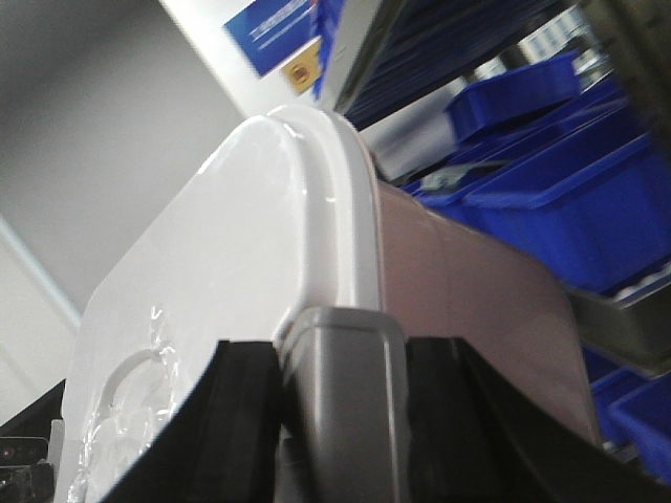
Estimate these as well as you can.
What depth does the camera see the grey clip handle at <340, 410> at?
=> about 9.6 cm
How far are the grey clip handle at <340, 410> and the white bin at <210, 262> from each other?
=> about 11.1 cm
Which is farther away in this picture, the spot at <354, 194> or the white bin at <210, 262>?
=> the white bin at <210, 262>
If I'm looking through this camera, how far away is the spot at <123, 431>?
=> about 20.5 cm
